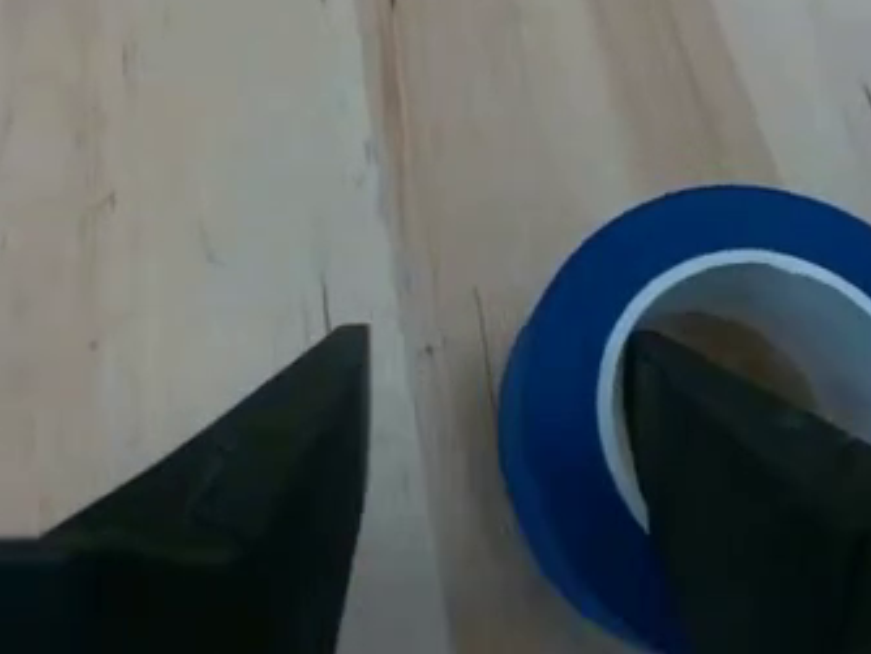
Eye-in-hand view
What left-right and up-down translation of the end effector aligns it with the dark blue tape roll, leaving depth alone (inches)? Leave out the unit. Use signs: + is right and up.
(0.3, -0.4)
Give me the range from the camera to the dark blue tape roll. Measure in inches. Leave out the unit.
3.7
